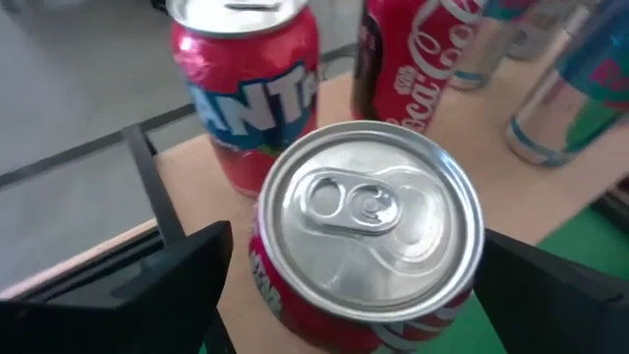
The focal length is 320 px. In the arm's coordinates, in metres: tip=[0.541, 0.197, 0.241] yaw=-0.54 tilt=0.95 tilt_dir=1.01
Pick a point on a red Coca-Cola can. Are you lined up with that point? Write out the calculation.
Red Coca-Cola can: pixel (369, 236)
Spot straight below the gripper: (346, 235)
Gap right in the image ≈ 0.002 m
Gap up in the image ≈ -0.013 m
Image right, in the arm's axes = (cos(yaw), sin(yaw)) = (cos(-0.54), sin(-0.54)) = (0.858, -0.514)
Image up, in the arm's axes = (-sin(yaw), cos(yaw)) = (0.514, 0.858)
Move = gap right × image right + gap up × image up = 0.002 × (0.858, -0.514) + (-0.013) × (0.514, 0.858) = (-0.005, -0.012) m
Goal = tip + move = (0.541, 0.197) + (-0.005, -0.012) = (0.536, 0.185) m
Length of the move = √((-0.005)² + (-0.012)²) = 0.013 m
Lined up (within 0.02 m)? 0.013 < 0.02, so yes
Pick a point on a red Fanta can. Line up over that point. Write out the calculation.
Red Fanta can: pixel (247, 93)
Spot straight below the gripper: (346, 235)
Gap right in the image ≈ -0.039 m
Gap up in the image ≈ 0.056 m
Image right, in the arm's axes = (cos(yaw), sin(yaw)) = (cos(-0.54), sin(-0.54)) = (0.858, -0.514)
Image up, in the arm's axes = (-sin(yaw), cos(yaw)) = (0.514, 0.858)
Move = gap right × image right + gap up × image up = -0.039 × (0.858, -0.514) + 0.056 × (0.514, 0.858) = (-0.005, 0.068) m
Goal = tip + move = (0.541, 0.197) + (-0.005, 0.068) = (0.536, 0.265) m
Length of the move = √((-0.005)² + 0.068²) = 0.068 m
Already lined up (within 0.02 m)? 0.068 ≥ 0.02, so no
